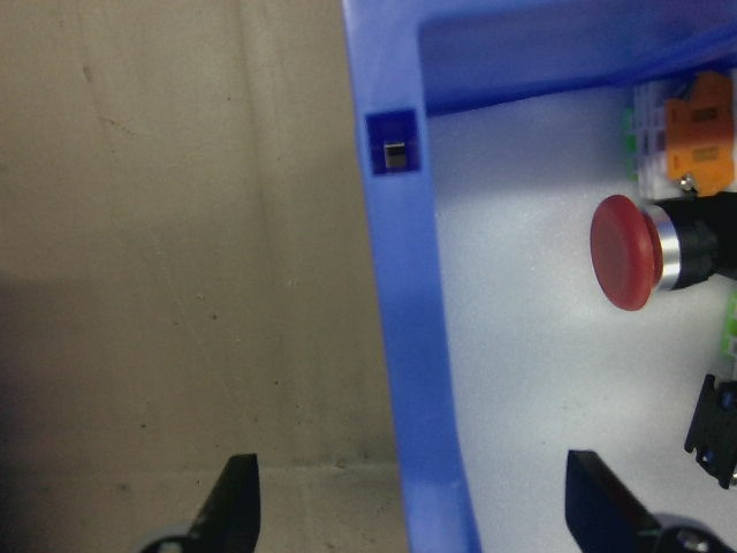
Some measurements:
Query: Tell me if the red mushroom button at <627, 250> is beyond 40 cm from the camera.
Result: No
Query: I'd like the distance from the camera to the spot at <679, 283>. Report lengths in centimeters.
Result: Somewhere near 18 cm.
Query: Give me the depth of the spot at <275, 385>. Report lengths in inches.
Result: Roughly 10 in.
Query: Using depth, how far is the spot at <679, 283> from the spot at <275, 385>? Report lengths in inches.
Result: 7 in or so.
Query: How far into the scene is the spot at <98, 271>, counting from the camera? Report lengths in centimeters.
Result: Maybe 24 cm.
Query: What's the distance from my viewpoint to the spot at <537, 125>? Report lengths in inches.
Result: It's roughly 8 in from the lens.
